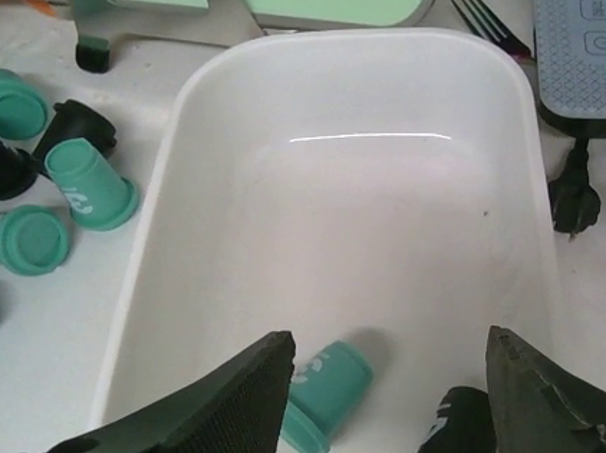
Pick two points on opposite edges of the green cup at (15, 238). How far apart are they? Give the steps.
Actual size: about 3.1 cm
Endpoints: (15, 210), (15, 273)
Size in pixels = 273 - 210 = 63 px
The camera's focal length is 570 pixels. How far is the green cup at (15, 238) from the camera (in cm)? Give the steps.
Distance = focal length * actual size / size in pixels = 570 * 3.1 / 63 = 28.0 cm
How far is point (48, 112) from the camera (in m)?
0.349
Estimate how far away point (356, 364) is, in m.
0.235
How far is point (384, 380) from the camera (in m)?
0.254
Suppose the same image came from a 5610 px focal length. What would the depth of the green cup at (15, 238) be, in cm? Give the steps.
Distance = focal length * actual size / size in pixels = 5610 * 3.1 / 63 = 276.0 cm
